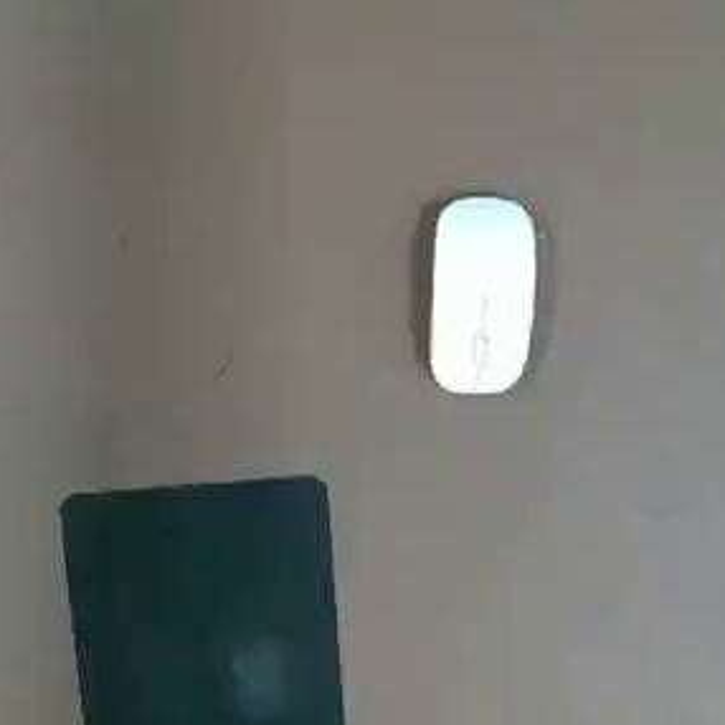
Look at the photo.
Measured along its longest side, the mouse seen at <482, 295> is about 0.115 m.
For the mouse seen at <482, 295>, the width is 0.065 m.
